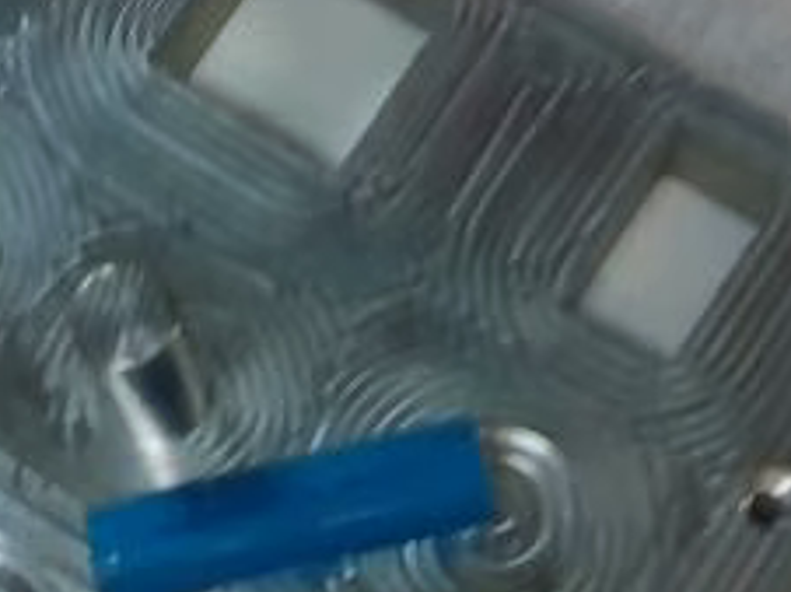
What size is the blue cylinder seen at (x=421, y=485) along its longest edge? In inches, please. 2.6 inches.
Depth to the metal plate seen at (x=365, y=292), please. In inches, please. 14.2 inches.
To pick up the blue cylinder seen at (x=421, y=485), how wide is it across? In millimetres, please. 17 millimetres.
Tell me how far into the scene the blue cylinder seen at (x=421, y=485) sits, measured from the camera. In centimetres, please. 33.6 centimetres.
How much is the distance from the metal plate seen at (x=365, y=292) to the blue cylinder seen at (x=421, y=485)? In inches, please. 1.7 inches.
